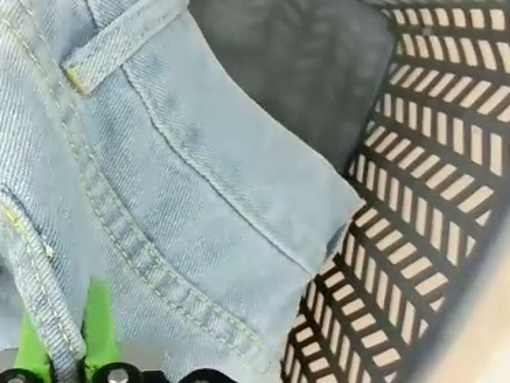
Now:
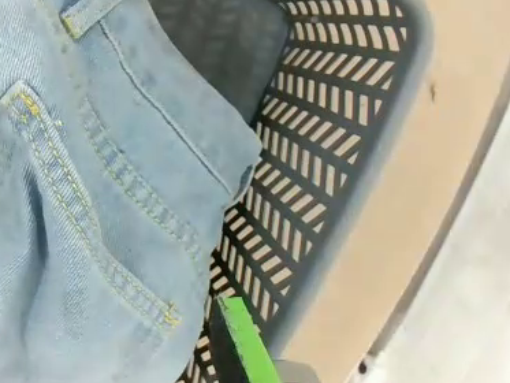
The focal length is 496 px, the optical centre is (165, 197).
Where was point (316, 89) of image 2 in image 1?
[433, 120]
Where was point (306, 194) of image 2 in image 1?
[423, 258]
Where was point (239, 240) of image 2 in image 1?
[337, 300]
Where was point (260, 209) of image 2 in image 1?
[363, 267]
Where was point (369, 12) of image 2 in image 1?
[500, 27]
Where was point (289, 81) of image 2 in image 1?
[398, 106]
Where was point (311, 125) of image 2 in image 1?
[427, 166]
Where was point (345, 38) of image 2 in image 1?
[467, 57]
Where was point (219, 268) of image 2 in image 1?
[310, 331]
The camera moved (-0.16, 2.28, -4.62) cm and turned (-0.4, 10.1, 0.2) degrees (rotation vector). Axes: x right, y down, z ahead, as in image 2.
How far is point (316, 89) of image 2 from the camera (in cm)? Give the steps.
Same point in image 1: (433, 120)
Lens distortion: too large to triangulate
Depth by eye ≈ 24.6 cm
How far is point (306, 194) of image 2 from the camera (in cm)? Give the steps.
Same point in image 1: (423, 258)
Lens distortion: too large to triangulate
Depth by eye ≈ 23.2 cm
